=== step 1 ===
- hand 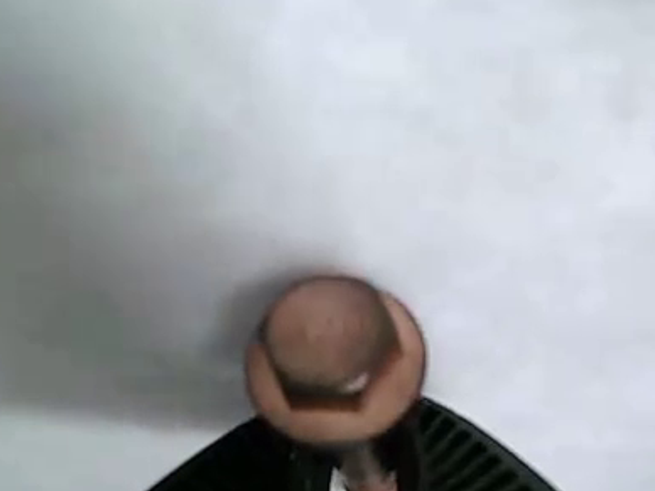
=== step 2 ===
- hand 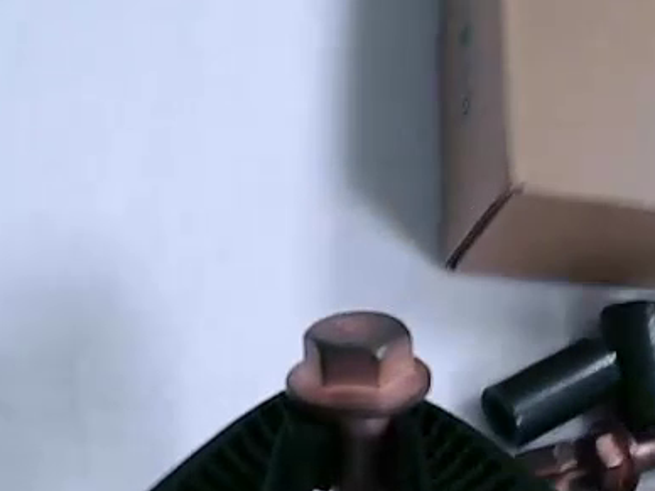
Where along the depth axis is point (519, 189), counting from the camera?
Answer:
17.2 cm.
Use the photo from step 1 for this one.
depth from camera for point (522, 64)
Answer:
8.8 cm.
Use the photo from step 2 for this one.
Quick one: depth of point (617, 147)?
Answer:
24.2 cm.
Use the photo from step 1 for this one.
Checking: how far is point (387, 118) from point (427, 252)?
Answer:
2.6 cm.
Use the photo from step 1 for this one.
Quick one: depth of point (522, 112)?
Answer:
9.4 cm.
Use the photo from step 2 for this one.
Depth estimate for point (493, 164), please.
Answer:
18.3 cm.
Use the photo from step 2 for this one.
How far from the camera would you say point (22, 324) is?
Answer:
19.3 cm.
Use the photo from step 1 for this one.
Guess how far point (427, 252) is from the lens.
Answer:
11.3 cm.
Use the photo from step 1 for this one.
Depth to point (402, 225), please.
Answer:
10.8 cm.
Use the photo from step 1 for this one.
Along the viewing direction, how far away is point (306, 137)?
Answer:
9.5 cm.
